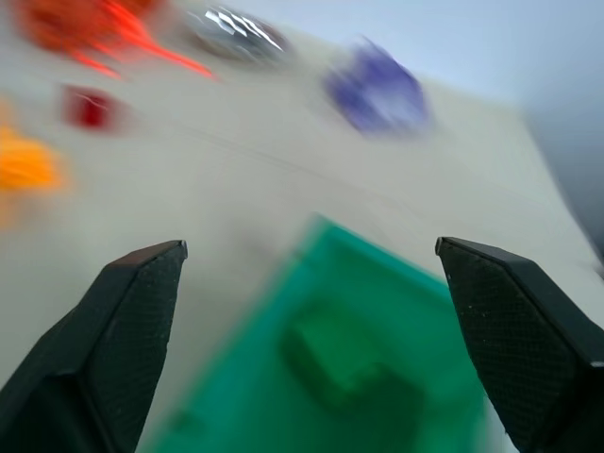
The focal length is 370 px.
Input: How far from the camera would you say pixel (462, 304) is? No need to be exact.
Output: 90 mm.
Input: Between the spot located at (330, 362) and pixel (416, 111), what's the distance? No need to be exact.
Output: 363 mm.
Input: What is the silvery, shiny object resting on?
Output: It is resting on the pale tabletop.
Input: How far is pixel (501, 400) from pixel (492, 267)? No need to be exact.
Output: 27 mm.
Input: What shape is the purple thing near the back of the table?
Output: It has an irregular, crumpled-looking shape with jagged edges.
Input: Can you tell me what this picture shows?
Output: A blurry view of a pale tabletop between two black gripper fingers, with a green tray-like object in front and red, orange, yellow, silver and purple items scattered farther back.
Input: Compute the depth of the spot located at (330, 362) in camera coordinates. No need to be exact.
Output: 193 mm.
